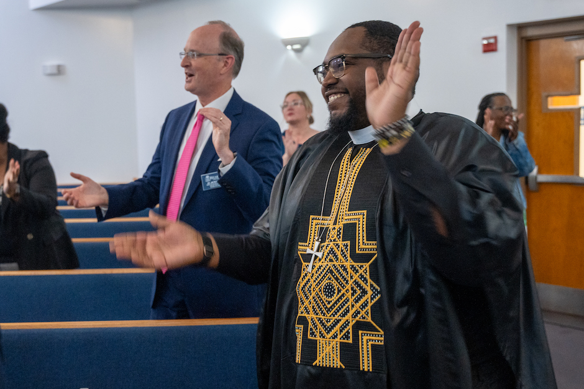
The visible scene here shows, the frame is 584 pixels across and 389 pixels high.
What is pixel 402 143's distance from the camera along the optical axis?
1.18 m

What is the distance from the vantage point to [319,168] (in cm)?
158

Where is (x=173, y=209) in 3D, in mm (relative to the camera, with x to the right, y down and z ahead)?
(-424, 52, 2305)

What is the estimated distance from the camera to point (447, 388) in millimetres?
1262

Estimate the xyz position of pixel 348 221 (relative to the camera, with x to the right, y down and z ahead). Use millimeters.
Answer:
(123, 59, 1421)

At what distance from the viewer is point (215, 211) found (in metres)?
2.21

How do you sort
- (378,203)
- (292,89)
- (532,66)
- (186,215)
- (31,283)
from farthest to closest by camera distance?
1. (292,89)
2. (532,66)
3. (31,283)
4. (186,215)
5. (378,203)

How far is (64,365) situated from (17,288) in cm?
97

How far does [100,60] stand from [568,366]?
7123mm

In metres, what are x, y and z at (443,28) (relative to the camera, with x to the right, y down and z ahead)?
(1.26, -1.38, 5.40)

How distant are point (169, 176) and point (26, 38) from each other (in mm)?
7417

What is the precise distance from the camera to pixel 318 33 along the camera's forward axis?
645cm

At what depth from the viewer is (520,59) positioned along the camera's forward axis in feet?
16.7

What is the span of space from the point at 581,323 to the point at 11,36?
306 inches

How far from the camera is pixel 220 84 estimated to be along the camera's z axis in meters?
2.42

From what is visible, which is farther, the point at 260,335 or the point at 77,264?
the point at 77,264

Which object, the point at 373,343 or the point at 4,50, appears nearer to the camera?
the point at 373,343

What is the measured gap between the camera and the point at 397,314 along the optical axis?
131 cm

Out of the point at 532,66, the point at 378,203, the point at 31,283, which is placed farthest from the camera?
the point at 532,66

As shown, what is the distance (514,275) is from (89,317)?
2.23 meters

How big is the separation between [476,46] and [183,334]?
396 cm

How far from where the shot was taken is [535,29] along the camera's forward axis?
16.1 feet

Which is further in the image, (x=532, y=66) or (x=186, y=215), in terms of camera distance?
(x=532, y=66)
